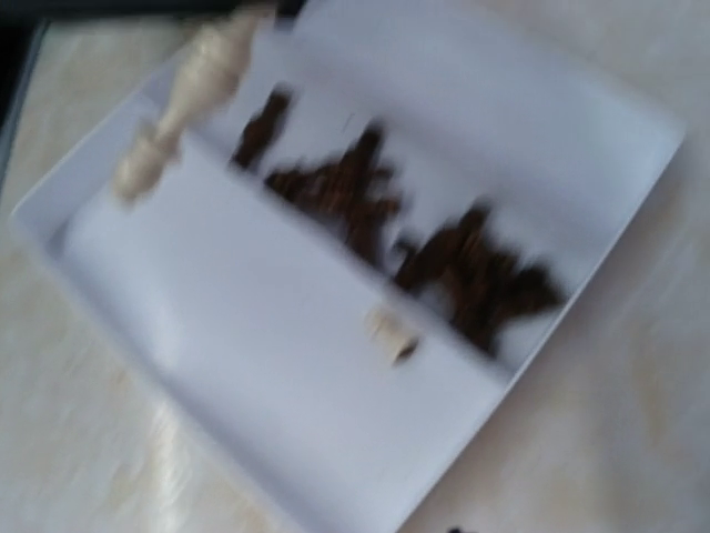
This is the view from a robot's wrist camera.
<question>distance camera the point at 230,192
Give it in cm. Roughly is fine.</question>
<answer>32 centimetres.</answer>
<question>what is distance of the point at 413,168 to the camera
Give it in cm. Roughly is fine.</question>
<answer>Estimated at 31 centimetres.</answer>
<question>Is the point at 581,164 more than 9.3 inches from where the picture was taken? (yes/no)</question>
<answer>Yes.</answer>
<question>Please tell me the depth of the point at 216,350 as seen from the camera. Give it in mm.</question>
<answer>It's about 286 millimetres away.</answer>
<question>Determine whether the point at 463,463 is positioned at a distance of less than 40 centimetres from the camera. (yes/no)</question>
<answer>Yes.</answer>
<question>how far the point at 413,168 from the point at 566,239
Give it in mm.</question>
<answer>About 92 millimetres apart.</answer>
